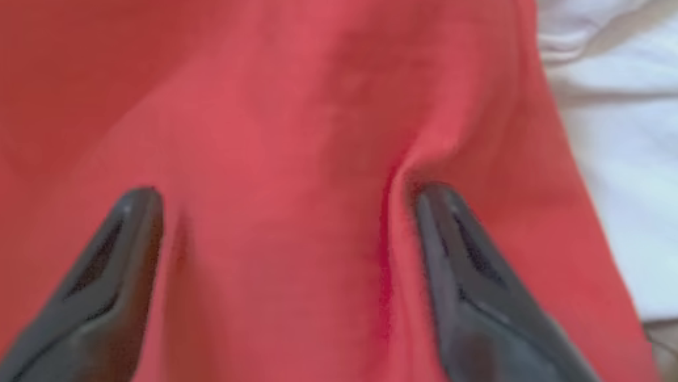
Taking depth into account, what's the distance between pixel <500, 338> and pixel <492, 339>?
0.1 cm
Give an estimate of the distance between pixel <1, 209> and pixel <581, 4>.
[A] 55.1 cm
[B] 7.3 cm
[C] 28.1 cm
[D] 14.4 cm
[D]
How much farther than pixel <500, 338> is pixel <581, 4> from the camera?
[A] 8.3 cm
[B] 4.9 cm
[B]
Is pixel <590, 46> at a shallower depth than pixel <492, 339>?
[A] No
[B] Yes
[A]
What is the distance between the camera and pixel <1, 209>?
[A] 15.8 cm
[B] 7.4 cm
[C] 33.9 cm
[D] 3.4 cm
[A]
